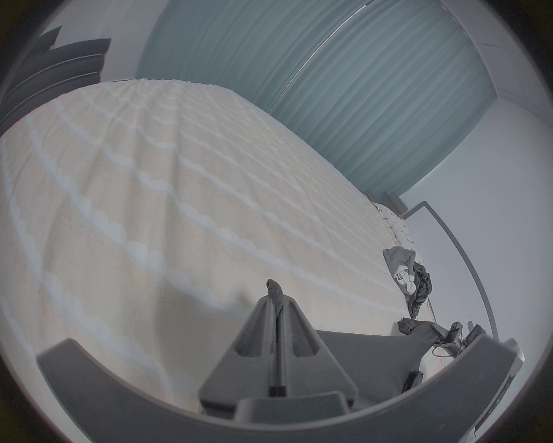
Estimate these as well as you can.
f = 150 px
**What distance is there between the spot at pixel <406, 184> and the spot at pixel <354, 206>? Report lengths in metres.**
1.404 m

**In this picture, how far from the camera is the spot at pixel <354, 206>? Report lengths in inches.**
27.0 in

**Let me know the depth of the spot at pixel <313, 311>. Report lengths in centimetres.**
18.7 cm

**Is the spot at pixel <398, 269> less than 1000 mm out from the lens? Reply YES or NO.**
YES

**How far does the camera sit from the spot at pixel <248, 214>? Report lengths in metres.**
0.223 m

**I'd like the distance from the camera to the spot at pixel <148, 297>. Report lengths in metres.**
0.092 m

